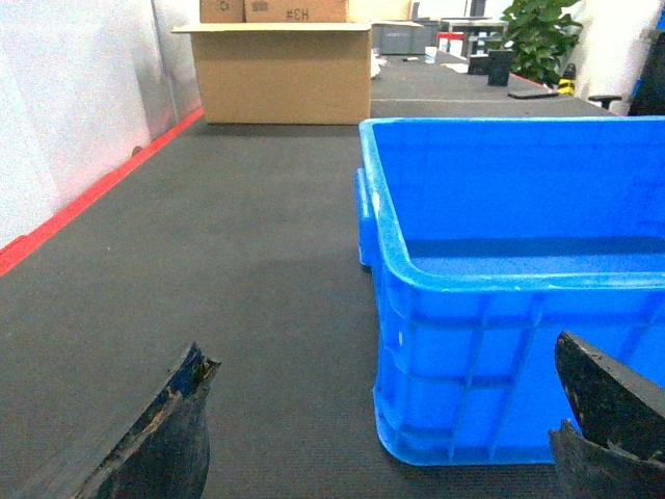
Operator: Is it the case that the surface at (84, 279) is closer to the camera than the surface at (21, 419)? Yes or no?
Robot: No.
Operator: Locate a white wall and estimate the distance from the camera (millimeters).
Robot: (73, 125), 743 mm
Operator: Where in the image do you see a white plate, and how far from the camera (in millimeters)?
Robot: I can't find the white plate in this picture.
